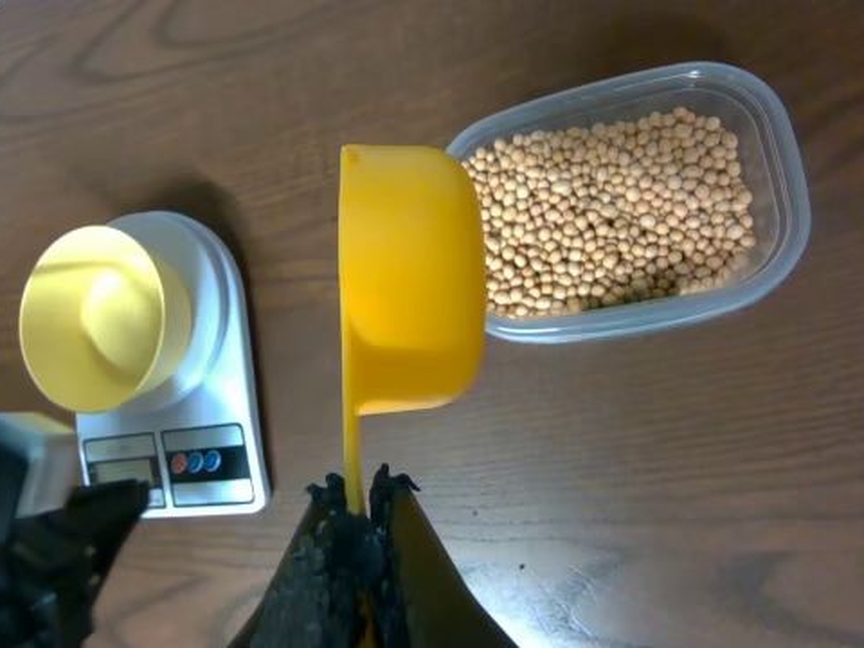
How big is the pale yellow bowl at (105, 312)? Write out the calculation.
Actual size: about 11.4 cm
Edge pixels: (60, 237), (138, 393)
Apparent size = sqrt((138 - 60)^2 + (393 - 237)^2) = 174 px
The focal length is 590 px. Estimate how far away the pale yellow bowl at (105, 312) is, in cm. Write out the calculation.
Distance from the camera = focal length * actual size / apparent size = 590 * 11.4 / 174 = 38.7 cm
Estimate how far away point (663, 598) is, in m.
0.315
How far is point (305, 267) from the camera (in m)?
0.407
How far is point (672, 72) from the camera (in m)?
0.266
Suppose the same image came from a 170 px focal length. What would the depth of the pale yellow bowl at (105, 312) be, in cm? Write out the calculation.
Distance from the camera = focal length * actual size / apparent size = 170 * 11.4 / 174 = 11.1 cm
